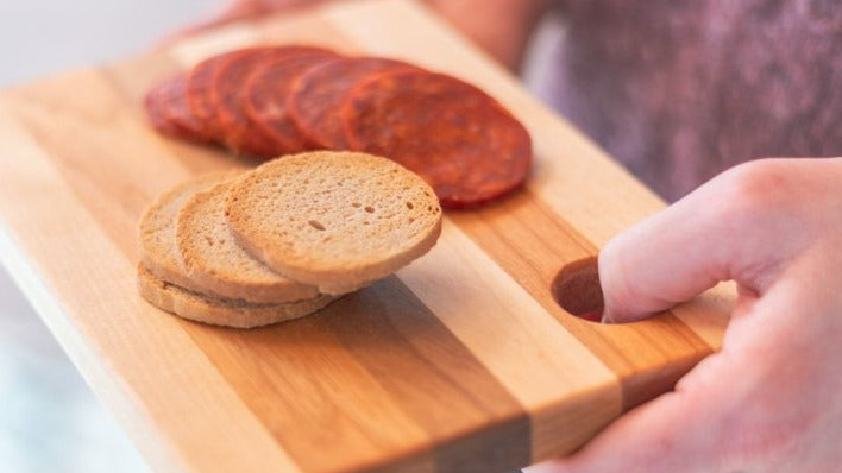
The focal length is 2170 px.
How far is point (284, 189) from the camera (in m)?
0.57
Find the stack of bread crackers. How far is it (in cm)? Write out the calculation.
Location: (283, 237)
Edge pixels: (138, 270), (438, 201)
Span in the image = sqrt((438 - 138)^2 + (270 - 201)^2) = 308 px
Real span ≈ 8.0 cm
Distance = focal length * real span / span in the image = 2170 * 8.0 / 308 = 56.4 cm
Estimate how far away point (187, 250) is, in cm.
56.2
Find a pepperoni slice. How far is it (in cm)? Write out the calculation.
Location: (440, 133)
Edge pixels: (350, 95), (528, 171)
Span in the image = sqrt((528 - 350)^2 + (171 - 95)^2) = 194 px
Real span ≈ 5.5 cm
Distance = focal length * real span / span in the image = 2170 * 5.5 / 194 = 61.5 cm
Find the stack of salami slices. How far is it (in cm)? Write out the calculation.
Location: (349, 117)
Edge pixels: (149, 92), (531, 149)
Span in the image = sqrt((531 - 149)^2 + (149 - 92)^2) = 386 px
Real span ≈ 11.1 cm
Distance = focal length * real span / span in the image = 2170 * 11.1 / 386 = 62.4 cm
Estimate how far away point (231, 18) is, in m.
0.73
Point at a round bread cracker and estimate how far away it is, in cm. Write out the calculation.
Location: (333, 218)
Edge pixels: (226, 213), (440, 222)
Span in the image = sqrt((440 - 226)^2 + (222 - 213)^2) = 214 px
Real span ≈ 5.5 cm
Distance = focal length * real span / span in the image = 2170 * 5.5 / 214 = 55.8 cm
